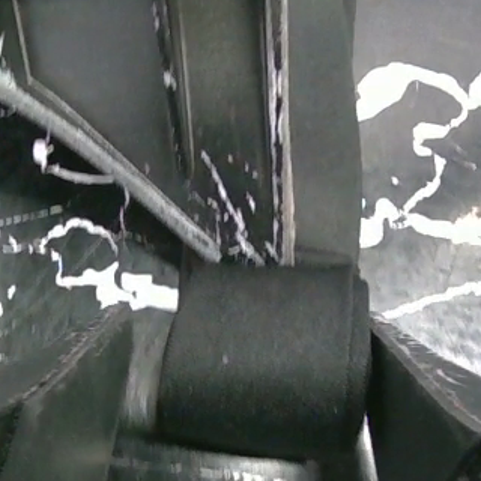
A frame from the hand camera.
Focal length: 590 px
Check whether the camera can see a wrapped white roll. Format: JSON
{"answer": false}
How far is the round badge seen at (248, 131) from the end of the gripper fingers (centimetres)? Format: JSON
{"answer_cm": null}
